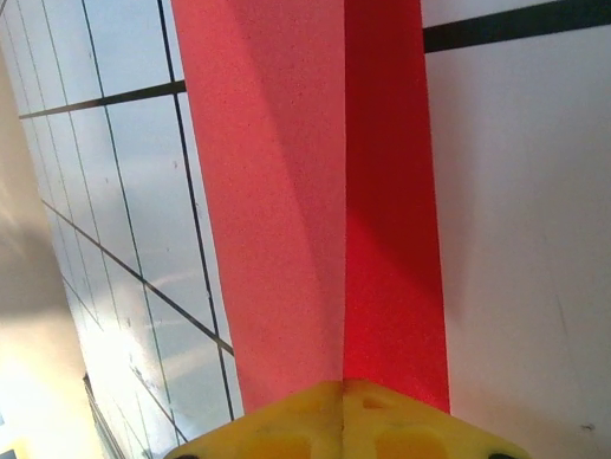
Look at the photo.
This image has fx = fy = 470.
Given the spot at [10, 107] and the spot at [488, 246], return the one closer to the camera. the spot at [488, 246]
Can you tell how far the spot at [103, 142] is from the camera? 270 mm
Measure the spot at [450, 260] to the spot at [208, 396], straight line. 176 mm
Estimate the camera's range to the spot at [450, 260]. 83 mm
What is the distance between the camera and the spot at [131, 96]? 208 mm
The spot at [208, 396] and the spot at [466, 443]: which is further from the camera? the spot at [208, 396]
